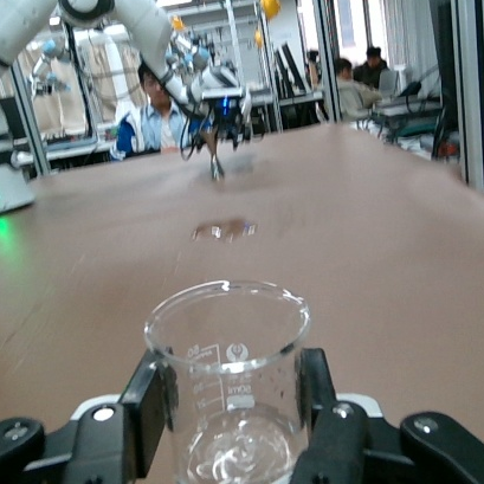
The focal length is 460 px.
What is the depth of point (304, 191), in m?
0.845
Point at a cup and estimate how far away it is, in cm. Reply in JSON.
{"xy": [225, 339], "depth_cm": 16.8}
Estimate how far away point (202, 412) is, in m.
0.134
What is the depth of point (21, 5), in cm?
104.8
